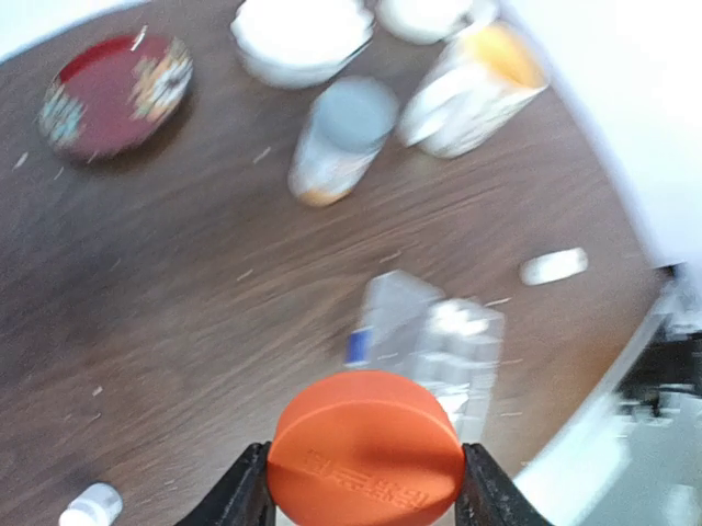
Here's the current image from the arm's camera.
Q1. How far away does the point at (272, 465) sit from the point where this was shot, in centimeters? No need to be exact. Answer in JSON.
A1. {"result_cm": 8}

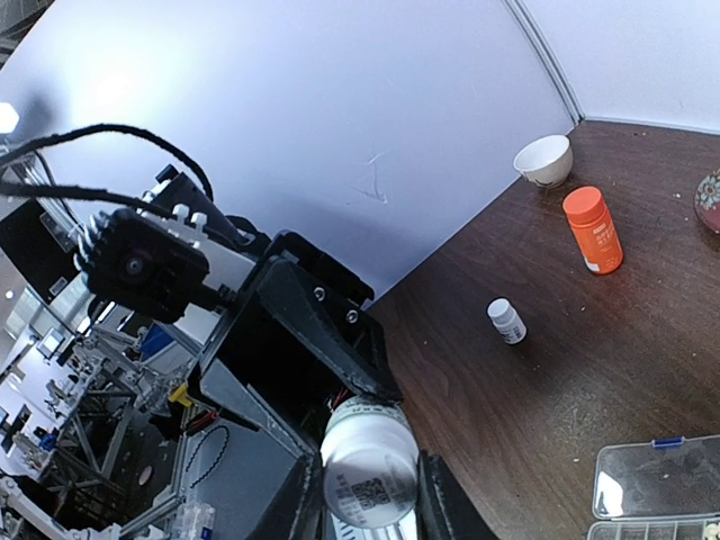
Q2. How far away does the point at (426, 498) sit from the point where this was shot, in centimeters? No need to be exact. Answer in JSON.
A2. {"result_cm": 7}

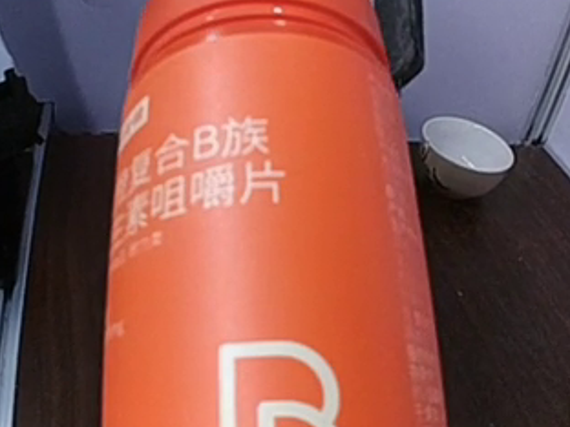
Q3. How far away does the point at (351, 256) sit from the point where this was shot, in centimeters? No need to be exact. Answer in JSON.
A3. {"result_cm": 8}

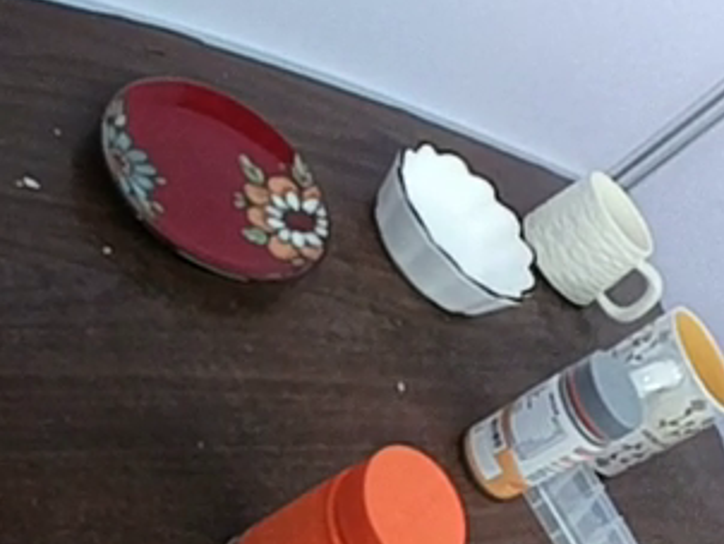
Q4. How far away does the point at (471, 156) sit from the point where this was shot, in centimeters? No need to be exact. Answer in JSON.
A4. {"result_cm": 77}

